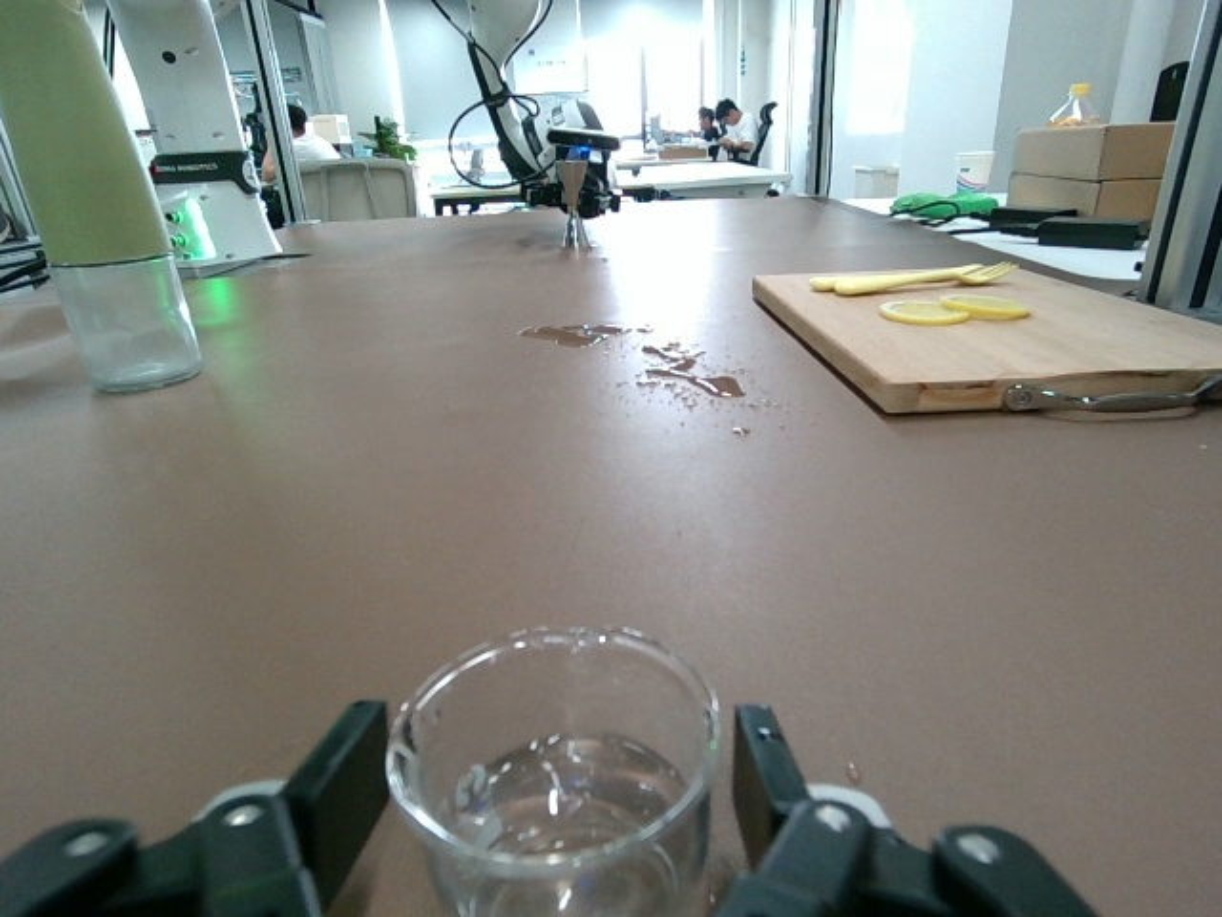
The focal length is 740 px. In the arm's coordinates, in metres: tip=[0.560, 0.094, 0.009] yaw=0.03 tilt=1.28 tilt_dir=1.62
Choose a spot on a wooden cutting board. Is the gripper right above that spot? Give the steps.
Wooden cutting board: pixel (1089, 342)
Spot straight below the gripper: (570, 757)
Error right in the picture ≈ 0.292 m
Error up in the picture ≈ 0.291 m
Picture right, in the arm's axes = (cos(yaw), sin(yaw)) = (cos(0.03), sin(0.03)) = (1.000, 0.030)
Picture up, in the arm's axes = (-sin(yaw), cos(yaw)) = (-0.030, 1.000)
Move = error right × picture right + error up × picture up = 0.292 × (1.000, 0.030) + 0.291 × (-0.030, 1.000) = (0.283, 0.300) m
Target = tip + move = (0.560, 0.094) + (0.283, 0.300) = (0.843, 0.394) m
Distance to move = √(0.283² + 0.300²) = 0.412 m
Lined up (within 0.02 m)? 0.412 ≥ 0.02, so no
